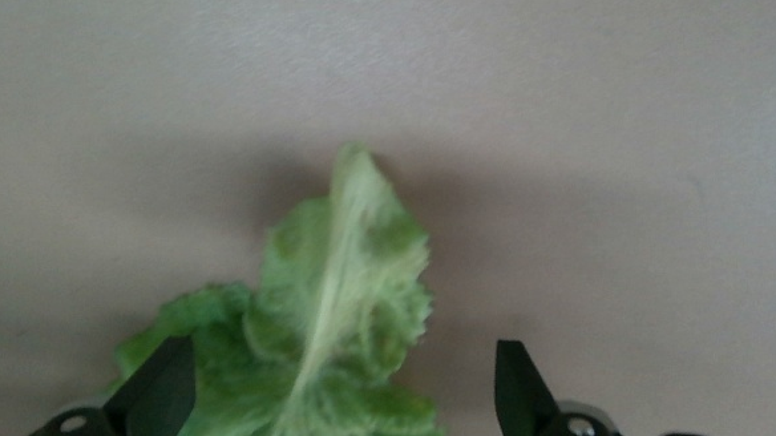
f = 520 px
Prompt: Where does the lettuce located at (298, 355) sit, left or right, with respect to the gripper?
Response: Left.

